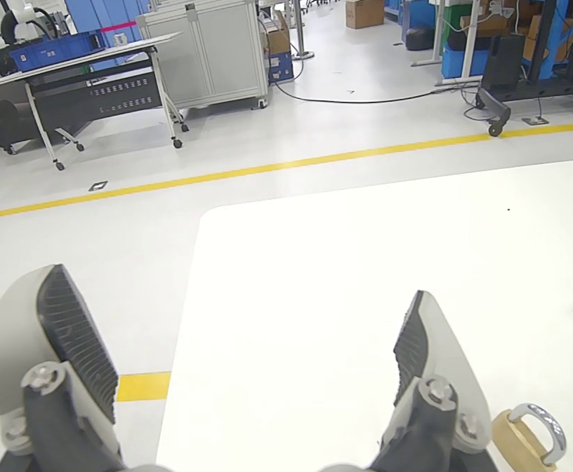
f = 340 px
the padlock at column 523, row 445 range from camera ... 0.22 m.
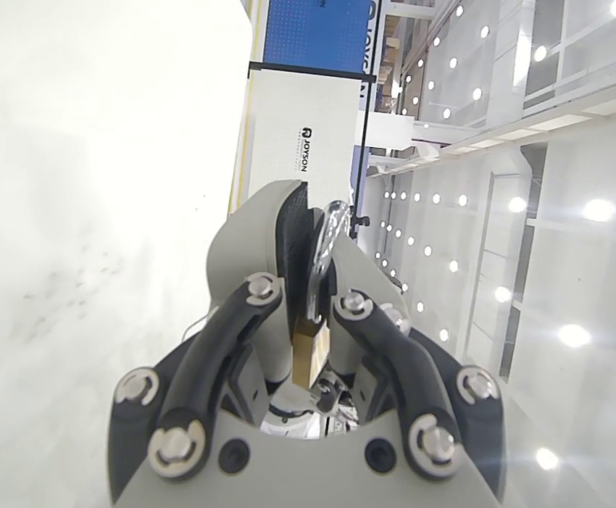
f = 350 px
the point at column 611, row 382 range from camera ... 6.02 m.
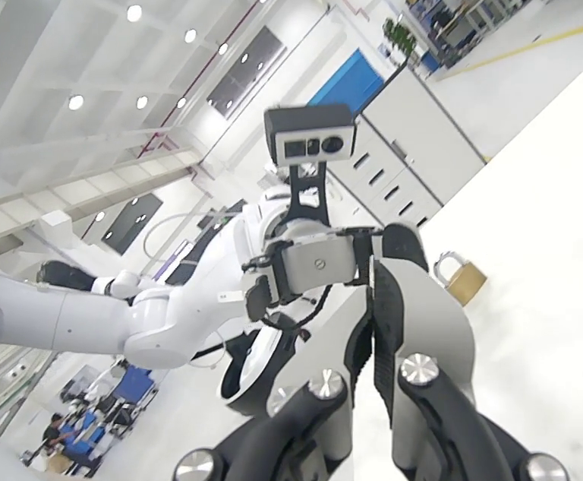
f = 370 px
the point at column 547, row 389 range from camera ... 0.24 m.
